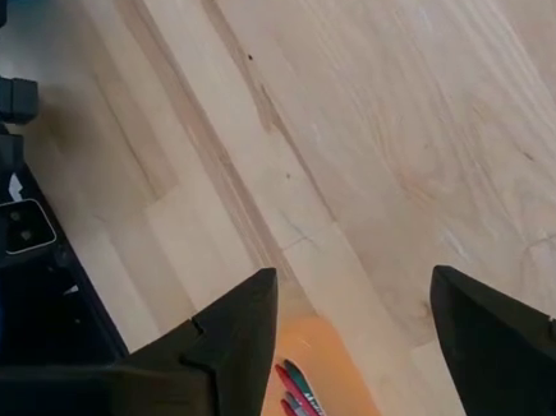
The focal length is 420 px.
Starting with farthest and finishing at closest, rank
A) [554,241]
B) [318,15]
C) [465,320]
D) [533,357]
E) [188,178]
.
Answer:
[188,178]
[318,15]
[554,241]
[465,320]
[533,357]

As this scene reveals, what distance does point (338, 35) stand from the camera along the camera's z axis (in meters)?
0.246

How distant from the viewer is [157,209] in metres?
0.330

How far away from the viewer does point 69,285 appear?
386 millimetres

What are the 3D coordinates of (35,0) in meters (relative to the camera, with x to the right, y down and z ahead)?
(-0.191, -0.164, 0.345)

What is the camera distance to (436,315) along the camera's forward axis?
10.0 cm

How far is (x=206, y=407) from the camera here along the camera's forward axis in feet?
0.187

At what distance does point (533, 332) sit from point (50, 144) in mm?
389

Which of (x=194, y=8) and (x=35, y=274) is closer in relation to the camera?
(x=194, y=8)

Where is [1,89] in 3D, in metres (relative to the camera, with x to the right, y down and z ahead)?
(-0.185, -0.080, 0.295)

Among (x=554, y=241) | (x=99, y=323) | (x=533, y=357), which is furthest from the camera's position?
(x=99, y=323)

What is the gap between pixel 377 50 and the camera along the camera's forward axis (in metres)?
0.237

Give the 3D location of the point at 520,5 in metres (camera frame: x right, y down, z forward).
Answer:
(0.125, -0.105, 0.202)

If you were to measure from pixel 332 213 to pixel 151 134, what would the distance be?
0.151 metres

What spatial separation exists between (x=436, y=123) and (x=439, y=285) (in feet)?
0.518

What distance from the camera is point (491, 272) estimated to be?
0.231 meters

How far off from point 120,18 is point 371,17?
186 millimetres

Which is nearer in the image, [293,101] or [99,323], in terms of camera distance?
[293,101]

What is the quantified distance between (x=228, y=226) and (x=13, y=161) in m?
0.147

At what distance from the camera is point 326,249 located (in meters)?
0.274

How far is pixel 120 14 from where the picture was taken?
311mm

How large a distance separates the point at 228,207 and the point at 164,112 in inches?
3.30

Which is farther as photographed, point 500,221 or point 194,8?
point 194,8
